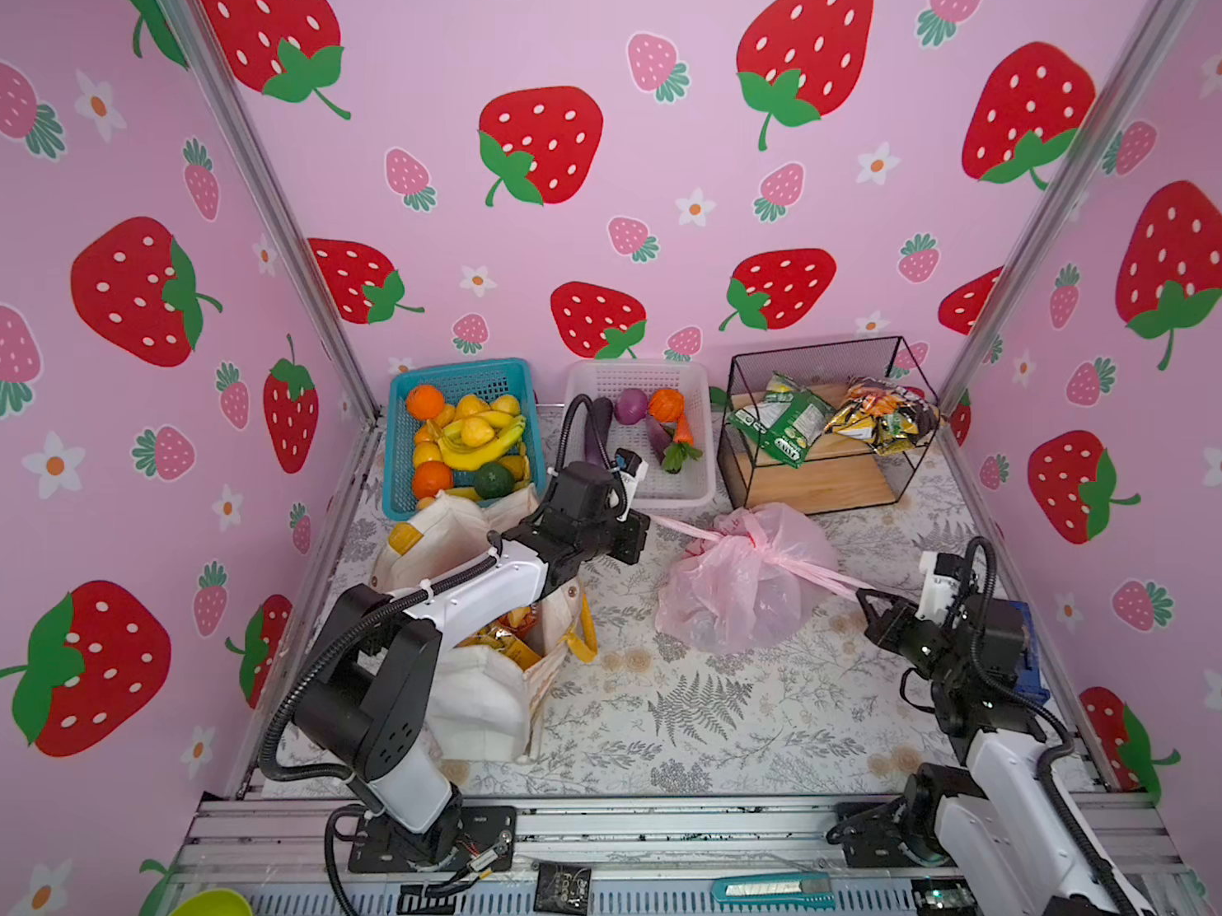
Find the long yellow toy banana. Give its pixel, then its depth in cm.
(453, 444), 111.7 cm
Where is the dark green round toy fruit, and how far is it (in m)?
(491, 480), 1.018 m
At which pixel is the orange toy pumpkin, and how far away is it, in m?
(667, 404), 1.163 m
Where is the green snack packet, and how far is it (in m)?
(787, 420), 0.939 m
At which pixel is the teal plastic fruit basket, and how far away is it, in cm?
(518, 380), 117.7 cm
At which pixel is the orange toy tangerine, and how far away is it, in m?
(425, 403), 1.142 m
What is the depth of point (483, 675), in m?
0.721
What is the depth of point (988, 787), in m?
0.575
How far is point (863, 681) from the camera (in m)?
0.885
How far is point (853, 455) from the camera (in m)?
0.957
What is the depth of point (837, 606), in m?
0.965
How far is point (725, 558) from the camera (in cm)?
84.4
